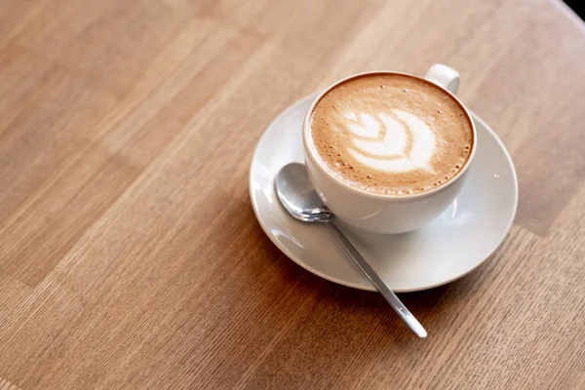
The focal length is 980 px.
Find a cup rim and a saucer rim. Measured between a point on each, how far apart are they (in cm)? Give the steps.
Cup rim: at (374, 195), depth ≈ 51.5 cm
Saucer rim: at (370, 286), depth ≈ 52.9 cm
Gap in the image plane ≈ 4.9 cm
Depth gap = 52.9 - 51.5 = 1.4 cm
Total distance = √(gap in the image plane² + depth gap²) = √(4.9² + 1.4²) = 5.1 cm
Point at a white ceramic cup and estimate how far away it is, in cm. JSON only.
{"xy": [378, 203], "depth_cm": 51.7}
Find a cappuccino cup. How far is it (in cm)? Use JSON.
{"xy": [390, 148], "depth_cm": 54.4}
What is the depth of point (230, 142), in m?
0.613
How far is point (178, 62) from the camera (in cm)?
65.2
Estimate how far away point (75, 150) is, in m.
0.607
